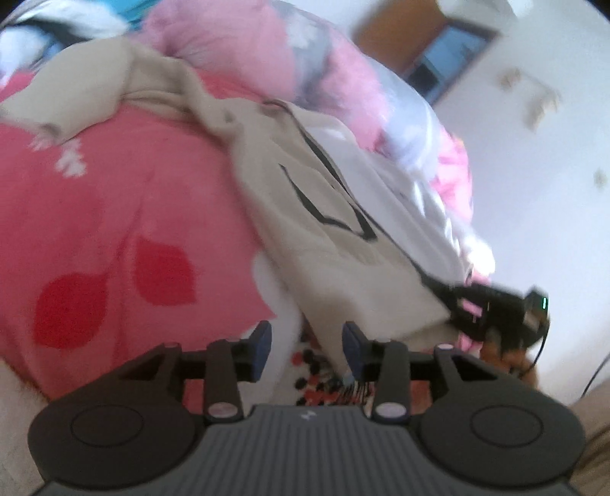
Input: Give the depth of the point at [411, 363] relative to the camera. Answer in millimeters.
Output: The camera sees the point at [411, 363] at a depth of 89 millimetres.
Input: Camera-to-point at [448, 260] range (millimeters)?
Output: The distance from the camera to the point at [448, 260] is 477 millimetres.
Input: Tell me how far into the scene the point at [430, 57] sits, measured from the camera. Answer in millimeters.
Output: The range from the camera to the point at [430, 57] is 2292 millimetres.
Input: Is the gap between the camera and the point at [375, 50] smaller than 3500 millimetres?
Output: yes
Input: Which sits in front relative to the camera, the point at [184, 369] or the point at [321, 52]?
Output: For the point at [184, 369] versus the point at [321, 52], closer to the camera is the point at [184, 369].
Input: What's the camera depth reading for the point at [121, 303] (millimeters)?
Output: The camera is separated from the point at [121, 303] by 139 millimetres.
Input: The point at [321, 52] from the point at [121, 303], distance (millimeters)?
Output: In the real scene, the point at [321, 52] and the point at [121, 303] are separated by 726 millimetres, point to point.
